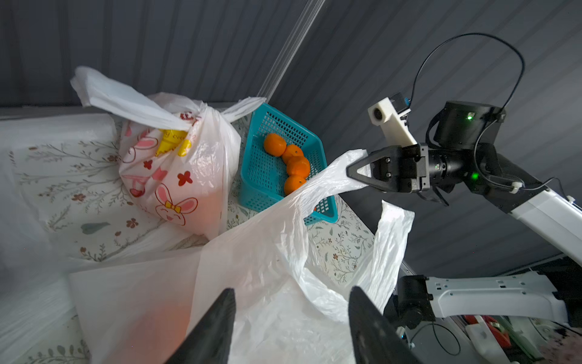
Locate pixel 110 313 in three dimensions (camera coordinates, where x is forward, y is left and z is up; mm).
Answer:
(261, 231, -159)

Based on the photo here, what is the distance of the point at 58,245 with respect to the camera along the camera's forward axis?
27.1cm

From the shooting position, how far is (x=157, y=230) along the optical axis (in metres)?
0.349

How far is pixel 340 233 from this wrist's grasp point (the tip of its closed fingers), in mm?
591

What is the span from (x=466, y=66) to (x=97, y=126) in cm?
85.8

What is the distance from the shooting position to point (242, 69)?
686mm

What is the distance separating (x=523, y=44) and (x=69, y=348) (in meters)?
0.967

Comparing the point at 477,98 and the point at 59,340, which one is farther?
the point at 477,98

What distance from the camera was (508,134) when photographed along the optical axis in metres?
0.537

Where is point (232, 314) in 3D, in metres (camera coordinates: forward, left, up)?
(0.090, 0.026, -0.055)

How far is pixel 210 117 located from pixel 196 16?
0.276 metres

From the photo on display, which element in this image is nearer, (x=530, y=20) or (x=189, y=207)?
(x=189, y=207)

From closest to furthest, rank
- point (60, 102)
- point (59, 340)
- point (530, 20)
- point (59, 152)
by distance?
point (59, 340) < point (59, 152) < point (60, 102) < point (530, 20)

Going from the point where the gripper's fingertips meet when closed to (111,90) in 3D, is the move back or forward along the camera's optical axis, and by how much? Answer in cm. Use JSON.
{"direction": "forward", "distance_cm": 12.6}

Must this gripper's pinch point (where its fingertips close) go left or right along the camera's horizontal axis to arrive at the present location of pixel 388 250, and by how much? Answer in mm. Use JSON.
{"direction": "right", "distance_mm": 132}

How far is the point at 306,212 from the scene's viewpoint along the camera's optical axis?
0.893 ft

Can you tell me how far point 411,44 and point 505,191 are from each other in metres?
0.484

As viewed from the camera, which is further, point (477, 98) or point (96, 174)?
point (477, 98)

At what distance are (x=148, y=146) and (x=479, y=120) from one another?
499 millimetres

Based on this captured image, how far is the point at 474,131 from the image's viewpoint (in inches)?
11.46

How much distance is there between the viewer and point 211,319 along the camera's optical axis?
73 mm

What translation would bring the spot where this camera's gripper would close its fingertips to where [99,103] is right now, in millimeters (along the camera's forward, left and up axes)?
(111, 194, 125)

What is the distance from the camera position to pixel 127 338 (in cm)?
25.9

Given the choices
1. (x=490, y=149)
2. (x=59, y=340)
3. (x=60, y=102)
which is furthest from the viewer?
(x=60, y=102)

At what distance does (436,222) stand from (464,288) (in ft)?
1.035

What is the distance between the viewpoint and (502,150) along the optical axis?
553 mm

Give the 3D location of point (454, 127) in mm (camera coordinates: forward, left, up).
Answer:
(301, -242, 74)
